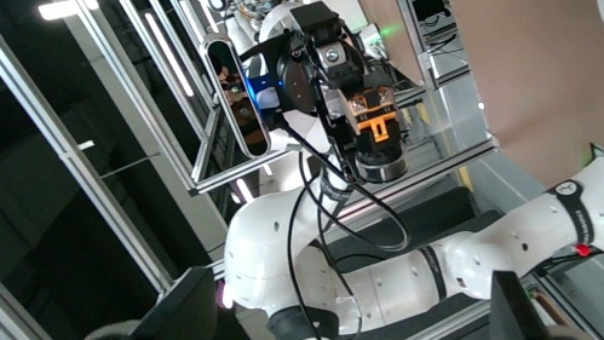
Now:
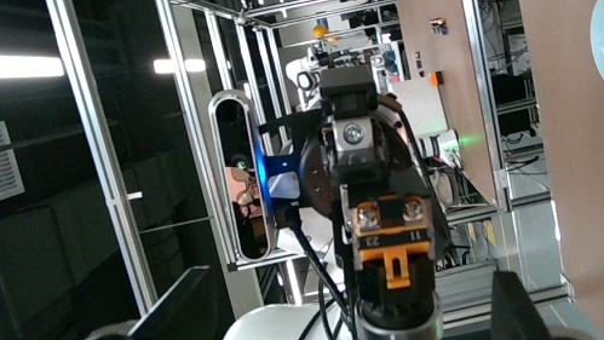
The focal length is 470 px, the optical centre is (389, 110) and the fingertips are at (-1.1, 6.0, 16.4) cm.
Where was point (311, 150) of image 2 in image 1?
[289, 69]
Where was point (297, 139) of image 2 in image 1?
[271, 62]
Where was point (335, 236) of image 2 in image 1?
[324, 124]
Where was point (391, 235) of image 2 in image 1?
[374, 112]
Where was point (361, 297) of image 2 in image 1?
[359, 151]
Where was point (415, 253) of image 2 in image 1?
[388, 119]
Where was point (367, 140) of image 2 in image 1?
[342, 58]
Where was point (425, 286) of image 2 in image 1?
[396, 137]
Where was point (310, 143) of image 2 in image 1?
[287, 64]
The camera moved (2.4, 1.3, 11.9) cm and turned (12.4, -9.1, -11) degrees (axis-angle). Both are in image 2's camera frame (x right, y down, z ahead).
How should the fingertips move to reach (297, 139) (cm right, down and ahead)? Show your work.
In image 1: (271, 62)
Lens distortion: small
With the camera's turn undone = (271, 62) rotated by (-12.4, 9.1, 11) degrees = (349, 150)
Parallax in x = 349 - 297 = 52 px
Pixels from centre = 349 - 389 = -40 px
Depth = (focal length * move right - pixels from centre * move ahead) / parallax = (470 * 2.4 - (-40) * 11.9) / 52 = (1128 - (-476)) / 52 = 1604 / 52 = 30.8 cm
Right of the camera = (x - centre x) * depth / focal length = (297 - 389) * 30.8 / 470 = -6.0 cm
Down from the camera = (y - centre y) * depth / focal length = (139 - 110) * 30.8 / 470 = 1.9 cm
From the fingertips = (right, down, depth) - fingertips = (-6.0, 1.9, 30.8) - (-1.1, 6.0, 16.4) = (-4.9, -4.1, 14.4) cm
Between the fingers? no
